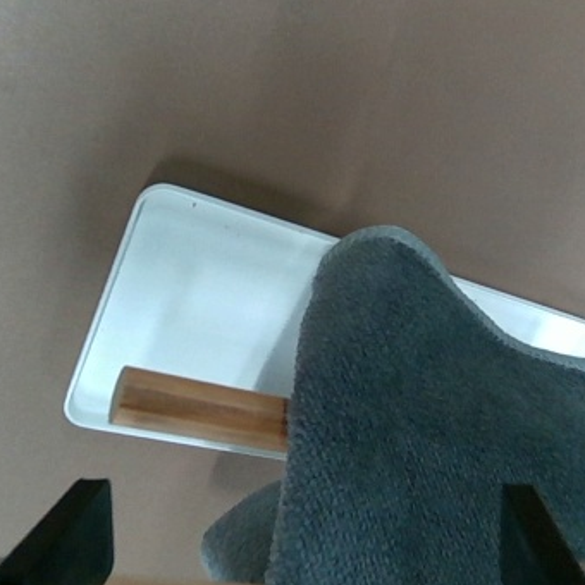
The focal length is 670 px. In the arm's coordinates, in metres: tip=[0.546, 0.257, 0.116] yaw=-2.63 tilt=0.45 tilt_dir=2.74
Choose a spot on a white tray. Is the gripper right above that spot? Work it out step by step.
White tray: pixel (205, 293)
Where the gripper would land: (304, 481)
Error right in the image ≈ -0.013 m
Error up in the image ≈ -0.005 m, after correcting for the viewing angle (in raw pixels, the point is above the landing spot)
Image right, in the arm's axes = (cos(yaw), sin(yaw)) = (cos(-2.63), sin(-2.63)) = (-0.872, -0.490)
Image up, in the arm's axes = (-sin(yaw), cos(yaw)) = (0.490, -0.872)
Move = error right · image right + error up · image up = -0.013 · (-0.872, -0.490) + (-0.005) · (0.490, -0.872) = (0.009, 0.011) m
Target = tip + move = (0.546, 0.257) + (0.009, 0.011) = (0.555, 0.268) m
Length of the move = √(0.009² + 0.011²) = 0.014 m
Lined up (within 0.02 m)? 0.014 < 0.02, so yes
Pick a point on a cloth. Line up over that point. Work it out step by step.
Cloth: pixel (424, 410)
Where the gripper would land: (304, 481)
Error right in the image ≈ 0.041 m
Error up in the image ≈ -0.001 m
Image right, in the arm's axes = (cos(yaw), sin(yaw)) = (cos(-2.63), sin(-2.63)) = (-0.872, -0.490)
Image up, in the arm's axes = (-sin(yaw), cos(yaw)) = (0.490, -0.872)
Move = error right · image right + error up · image up = 0.041 · (-0.872, -0.490) + (-0.001) · (0.490, -0.872) = (-0.036, -0.019) m
Target = tip + move = (0.546, 0.257) + (-0.036, -0.019) = (0.510, 0.238) m
Length of the move = √((-0.036)² + (-0.019)²) = 0.041 m
Already lined up (within 0.02 m)? 0.041 ≥ 0.02, so no
